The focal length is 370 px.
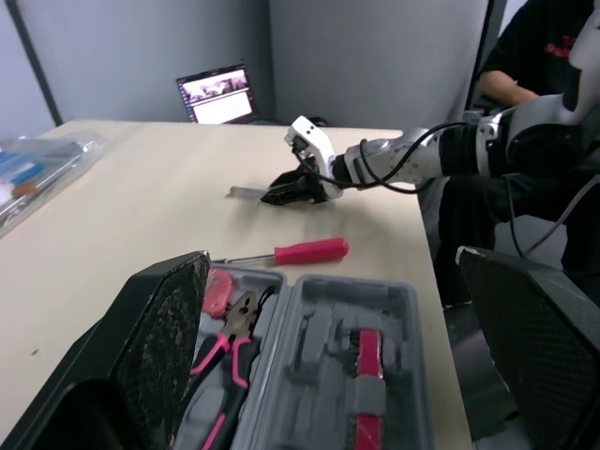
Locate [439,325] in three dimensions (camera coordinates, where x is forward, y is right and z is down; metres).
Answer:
(0.345, 0.130, 0.093)

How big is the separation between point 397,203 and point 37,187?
533 mm

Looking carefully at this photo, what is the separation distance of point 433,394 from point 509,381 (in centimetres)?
23.7

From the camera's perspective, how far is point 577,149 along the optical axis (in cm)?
31.8

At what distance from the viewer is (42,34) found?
79.1 centimetres

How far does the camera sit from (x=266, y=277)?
37.8 centimetres

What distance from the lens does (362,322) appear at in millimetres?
327

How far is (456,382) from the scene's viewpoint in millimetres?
296

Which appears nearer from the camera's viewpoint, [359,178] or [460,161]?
[460,161]

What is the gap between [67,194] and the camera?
0.579 meters

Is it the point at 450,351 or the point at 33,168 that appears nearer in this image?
the point at 450,351

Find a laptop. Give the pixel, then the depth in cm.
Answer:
(217, 94), 117.8 cm

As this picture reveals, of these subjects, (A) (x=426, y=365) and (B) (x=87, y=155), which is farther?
(B) (x=87, y=155)

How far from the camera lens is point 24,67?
29.05 inches

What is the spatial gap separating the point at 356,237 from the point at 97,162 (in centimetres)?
51.0

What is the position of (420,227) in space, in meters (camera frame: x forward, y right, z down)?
(0.481, 0.155, 0.001)

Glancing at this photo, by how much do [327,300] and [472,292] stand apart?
26.1 centimetres

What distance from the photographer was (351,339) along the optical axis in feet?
1.028
